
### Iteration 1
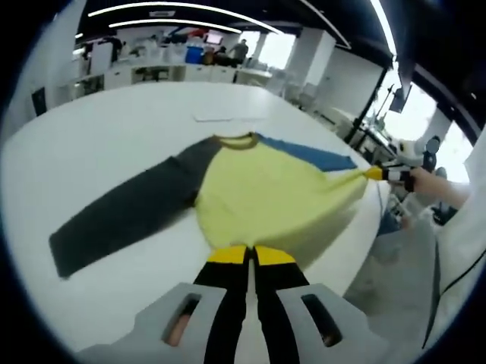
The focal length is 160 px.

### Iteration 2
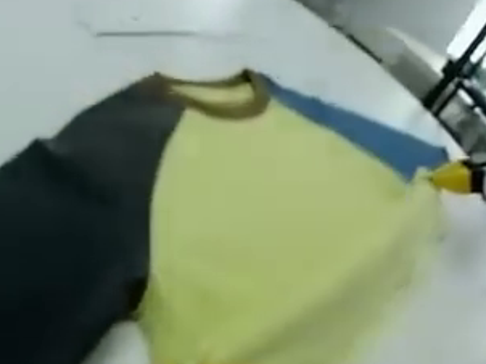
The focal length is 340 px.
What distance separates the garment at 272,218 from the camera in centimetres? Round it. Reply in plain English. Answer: Estimated at 24 centimeters.
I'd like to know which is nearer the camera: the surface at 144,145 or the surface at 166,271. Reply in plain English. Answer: Going with the surface at 166,271.
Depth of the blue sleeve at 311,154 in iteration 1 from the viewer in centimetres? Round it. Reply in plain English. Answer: Somewhere near 52 centimeters.
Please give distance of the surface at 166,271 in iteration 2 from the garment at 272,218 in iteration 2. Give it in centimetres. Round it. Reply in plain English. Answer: Approximately 10 centimeters.
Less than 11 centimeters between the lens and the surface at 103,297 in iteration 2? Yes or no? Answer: No
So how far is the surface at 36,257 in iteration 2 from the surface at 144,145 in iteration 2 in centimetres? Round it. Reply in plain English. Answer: Approximately 11 centimeters.
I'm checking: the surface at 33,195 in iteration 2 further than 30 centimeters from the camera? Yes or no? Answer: No
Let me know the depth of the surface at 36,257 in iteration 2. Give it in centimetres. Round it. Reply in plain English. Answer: It's about 15 centimeters away.
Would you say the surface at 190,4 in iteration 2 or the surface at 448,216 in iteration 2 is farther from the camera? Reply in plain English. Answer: The surface at 190,4 in iteration 2, by depth.
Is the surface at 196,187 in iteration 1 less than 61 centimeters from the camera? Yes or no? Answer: Yes
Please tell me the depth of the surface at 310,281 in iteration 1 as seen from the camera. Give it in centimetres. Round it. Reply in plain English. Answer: Close to 20 centimeters.
